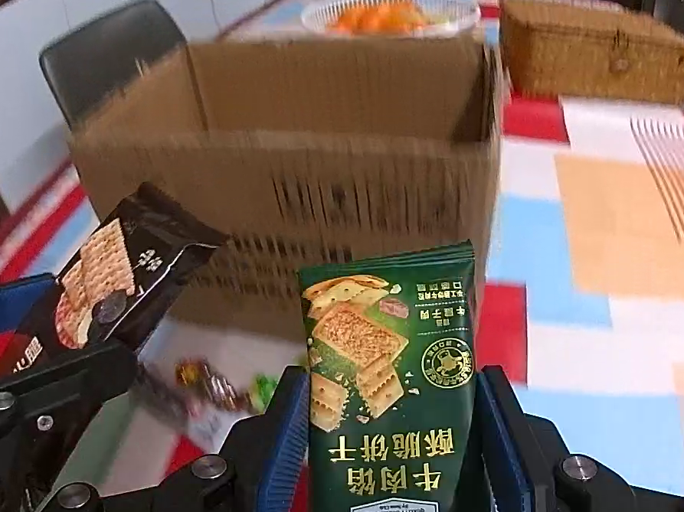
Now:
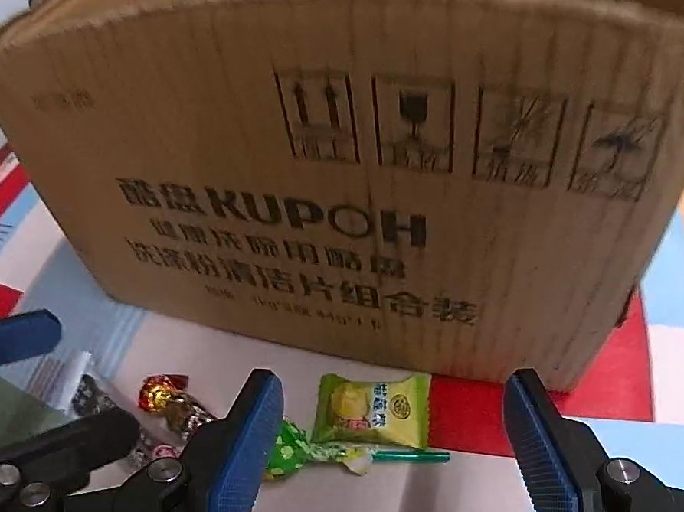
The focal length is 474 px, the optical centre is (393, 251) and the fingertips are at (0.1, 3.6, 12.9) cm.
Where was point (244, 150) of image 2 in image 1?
[254, 215]
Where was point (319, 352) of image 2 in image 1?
[294, 339]
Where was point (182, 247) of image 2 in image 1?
[213, 271]
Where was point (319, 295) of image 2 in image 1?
[296, 297]
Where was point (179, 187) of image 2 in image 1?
[214, 233]
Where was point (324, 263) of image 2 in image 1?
[298, 277]
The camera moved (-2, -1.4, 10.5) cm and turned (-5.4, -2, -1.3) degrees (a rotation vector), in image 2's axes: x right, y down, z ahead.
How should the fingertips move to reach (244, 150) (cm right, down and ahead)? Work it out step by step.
In image 1: (254, 215)
Lens distortion: small
Corrected for the turn = (254, 215) rotated by (5.4, 2, 1.3) degrees = (272, 167)
Shift in x = 272 − 244 = 28 px
Pixels from centre = 272 − 393 = -121 px
Depth = (focal length × move right − pixels from centre × move ahead) ÷ shift = (474 × (-2) − (-121) × 10.5) ÷ 28 = (-948 − (-1270.5)) ÷ 28 = 322.5 ÷ 28 = 11.5 cm
Right of the camera ≈ -3.8 cm
Down from the camera ≈ -2.6 cm
From the fingertips = (right, down, depth) − fingertips = (-3.8, -2.6, 11.5) − (0.1, 3.6, 12.9) = (-3.9, -6.2, -1.4) cm
Between the fingers? no
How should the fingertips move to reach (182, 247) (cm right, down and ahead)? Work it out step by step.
In image 1: (213, 271)
Lens distortion: large, but it mostly cancels out here
Corrected for the turn = (213, 271) rotated by (5.4, 2, 1.3) degrees = (232, 222)
Shift in x = 232 − 182 = 50 px
Pixels from centre = 232 − 393 = -161 px
Depth = (focal length × move right − pixels from centre × move ahead) ÷ shift = (474 × (-2) − (-161) × 10.5) ÷ 50 = (-948 − (-1690.5)) ÷ 50 = 742.5 ÷ 50 = 14.8 cm
Right of the camera ≈ -7.1 cm
Down from the camera ≈ -0.1 cm
From the fingertips = (right, down, depth) − fingertips = (-7.1, -0.1, 14.8) − (0.1, 3.6, 12.9) = (-7.2, -3.7, 1.9) cm
Between the fingers? no
